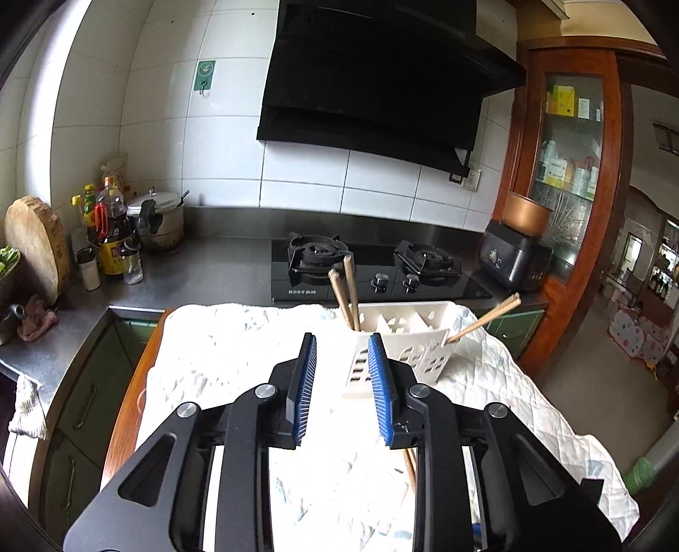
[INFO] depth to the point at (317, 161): 95.3 cm
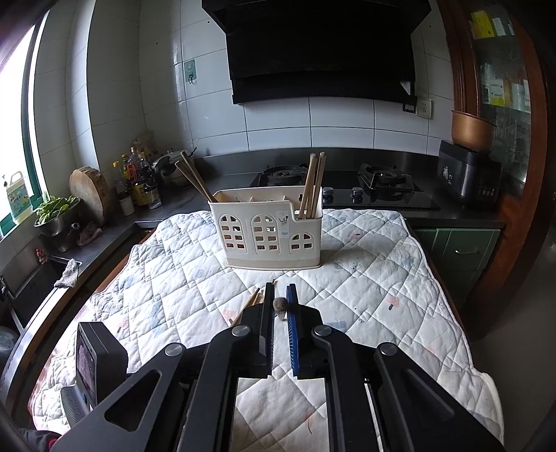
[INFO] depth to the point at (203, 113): 98.3 cm
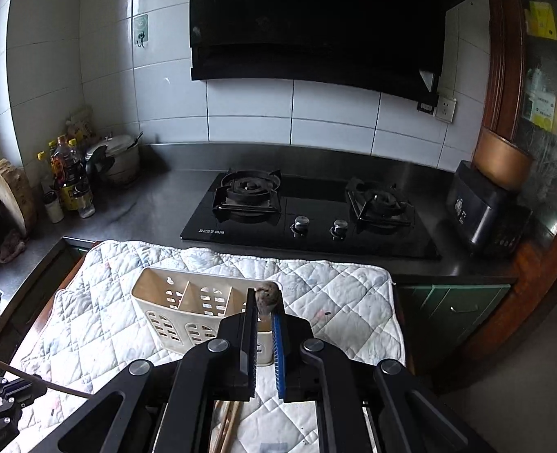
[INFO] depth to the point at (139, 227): 67.3 cm
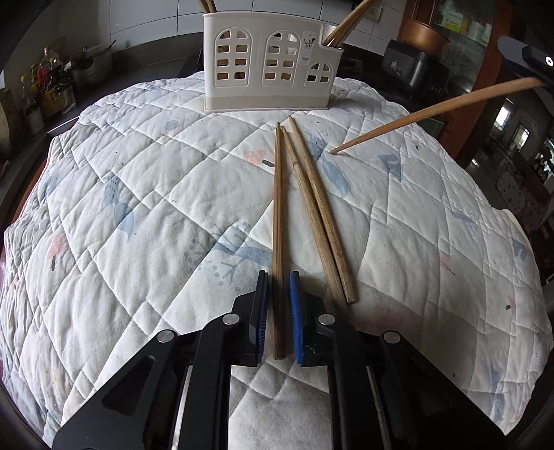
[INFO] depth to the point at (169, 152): 19.3 cm
